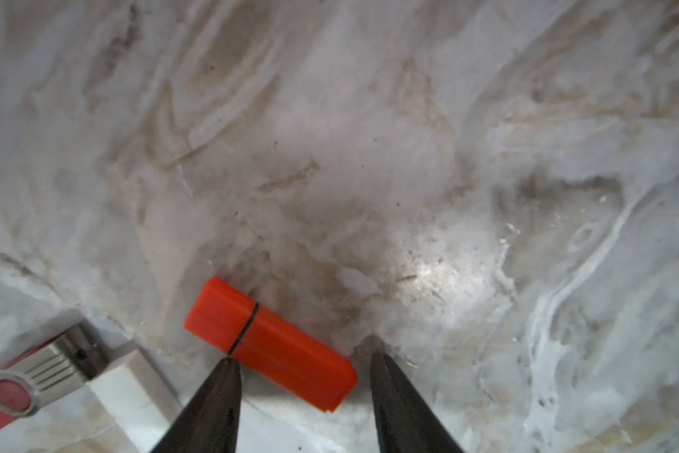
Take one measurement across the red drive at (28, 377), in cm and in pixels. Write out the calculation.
True size ≈ 1.7 cm
Edge pixels: (17, 358), (44, 406)
Size in pixels = √((44 - 17)² + (406 - 358)²) = 55 px
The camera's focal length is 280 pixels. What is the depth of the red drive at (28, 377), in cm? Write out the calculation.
Depth = focal length · true size / size in pixels = 280 · 1.7 / 55 = 8.7 cm
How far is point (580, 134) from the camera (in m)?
0.073
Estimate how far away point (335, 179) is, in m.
0.080
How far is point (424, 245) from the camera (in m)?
0.083
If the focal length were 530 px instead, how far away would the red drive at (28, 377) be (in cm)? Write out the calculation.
Depth = focal length · true size / size in pixels = 530 · 1.7 / 55 = 16.4 cm
